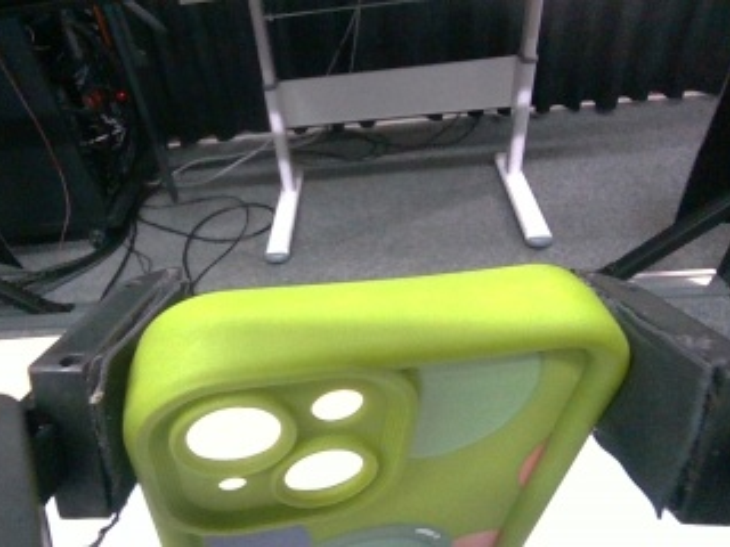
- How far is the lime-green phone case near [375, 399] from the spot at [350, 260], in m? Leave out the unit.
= 1.387
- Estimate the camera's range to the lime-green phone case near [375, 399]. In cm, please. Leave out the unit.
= 7.3
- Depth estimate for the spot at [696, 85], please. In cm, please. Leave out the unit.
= 206.5
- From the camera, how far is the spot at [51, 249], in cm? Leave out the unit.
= 148.7
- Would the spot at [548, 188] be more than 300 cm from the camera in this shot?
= Nope.
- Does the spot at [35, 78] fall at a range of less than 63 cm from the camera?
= Nope.
